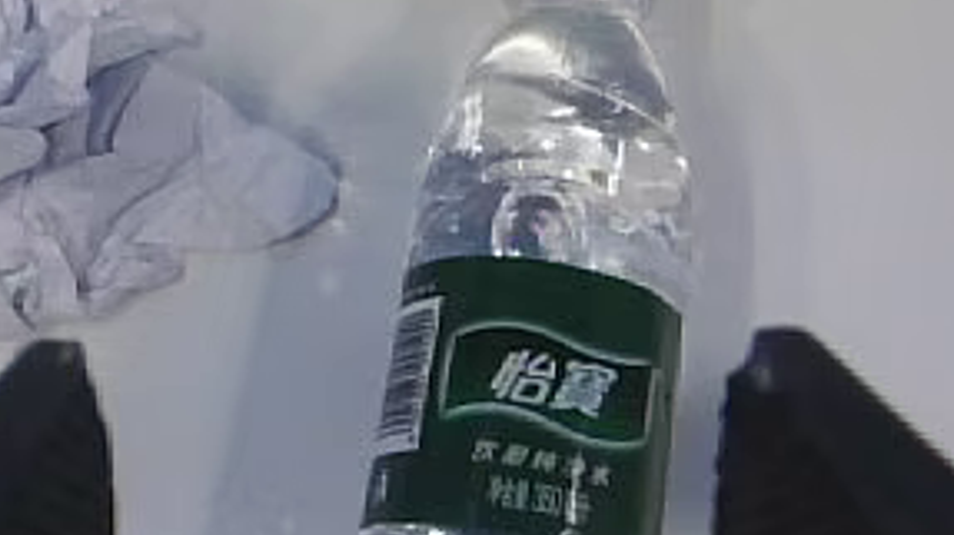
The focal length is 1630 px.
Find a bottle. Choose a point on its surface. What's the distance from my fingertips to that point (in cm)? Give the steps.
Where the fingertips would meet: at (402, 383), depth ≈ 12.1 cm
Bottle: at (513, 526), depth ≈ 30.3 cm
Ahead = object depth - fingertip depth = 30.3 - 12.1 = 18.2 cm
Right of the fingertips ≈ 1.9 cm
Down from the fingertips ≈ 6.5 cm
Distance = sqrt(ahead^2 + right^2 + down^2) = sqrt(18.2^2 + 1.9^2 + 6.5^2) = 19.4 cm
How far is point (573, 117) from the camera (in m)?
0.346
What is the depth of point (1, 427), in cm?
10.0
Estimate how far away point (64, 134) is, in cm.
37.2
